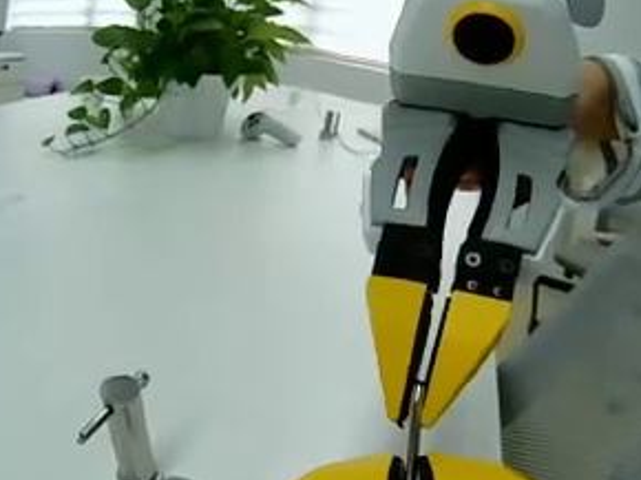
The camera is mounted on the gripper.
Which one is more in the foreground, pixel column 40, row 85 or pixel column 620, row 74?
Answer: pixel column 620, row 74
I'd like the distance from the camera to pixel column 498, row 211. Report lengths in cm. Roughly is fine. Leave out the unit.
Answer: 16
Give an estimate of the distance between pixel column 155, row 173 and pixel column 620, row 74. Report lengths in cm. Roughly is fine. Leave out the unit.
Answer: 59
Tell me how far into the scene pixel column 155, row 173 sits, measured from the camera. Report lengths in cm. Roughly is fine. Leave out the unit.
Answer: 65
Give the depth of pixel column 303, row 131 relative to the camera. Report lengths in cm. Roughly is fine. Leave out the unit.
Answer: 109
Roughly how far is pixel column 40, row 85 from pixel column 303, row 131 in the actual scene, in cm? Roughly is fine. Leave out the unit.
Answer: 298
